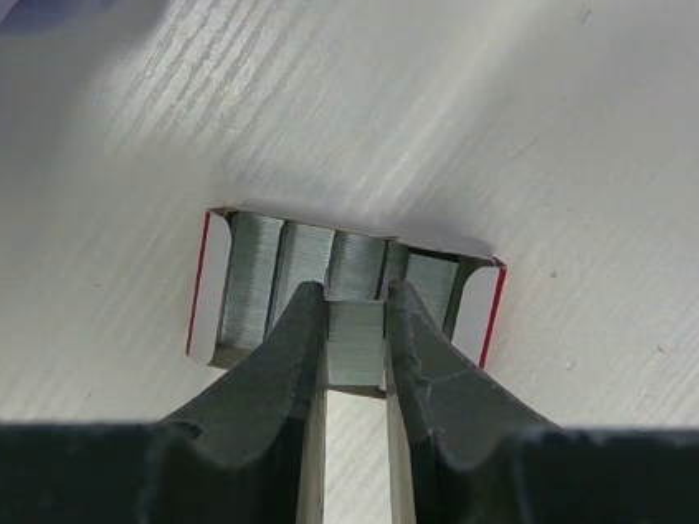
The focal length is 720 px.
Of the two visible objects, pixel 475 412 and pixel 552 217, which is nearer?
pixel 475 412

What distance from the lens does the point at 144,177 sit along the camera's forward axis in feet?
0.587

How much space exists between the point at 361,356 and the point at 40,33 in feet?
0.360

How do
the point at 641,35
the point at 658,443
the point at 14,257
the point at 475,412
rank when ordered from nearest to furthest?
1. the point at 658,443
2. the point at 475,412
3. the point at 641,35
4. the point at 14,257

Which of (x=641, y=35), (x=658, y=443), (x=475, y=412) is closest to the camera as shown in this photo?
(x=658, y=443)

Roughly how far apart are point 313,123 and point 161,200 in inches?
1.71

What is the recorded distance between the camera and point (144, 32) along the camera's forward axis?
0.169 meters

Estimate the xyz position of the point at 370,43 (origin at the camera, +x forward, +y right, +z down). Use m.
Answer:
(0.167, 0.005, -0.052)

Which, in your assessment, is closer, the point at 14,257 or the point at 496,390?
the point at 496,390

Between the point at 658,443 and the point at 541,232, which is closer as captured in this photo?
the point at 658,443

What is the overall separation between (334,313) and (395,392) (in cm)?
6.9

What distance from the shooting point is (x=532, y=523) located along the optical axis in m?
0.035

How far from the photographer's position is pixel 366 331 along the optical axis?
0.550ft

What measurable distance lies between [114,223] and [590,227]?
120mm

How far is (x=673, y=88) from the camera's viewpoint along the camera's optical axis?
16.6 centimetres

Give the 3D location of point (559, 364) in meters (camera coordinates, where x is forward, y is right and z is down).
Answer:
(0.186, 0.055, 0.026)

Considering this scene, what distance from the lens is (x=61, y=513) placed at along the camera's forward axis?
0.109 ft

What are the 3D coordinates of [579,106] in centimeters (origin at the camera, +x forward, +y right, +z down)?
(16.8, 5.5, -3.7)

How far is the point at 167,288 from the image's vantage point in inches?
7.34

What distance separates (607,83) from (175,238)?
113 mm

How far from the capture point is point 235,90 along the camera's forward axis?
0.564ft

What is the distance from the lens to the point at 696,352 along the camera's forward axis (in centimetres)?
18.3

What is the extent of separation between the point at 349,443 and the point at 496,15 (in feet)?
0.381
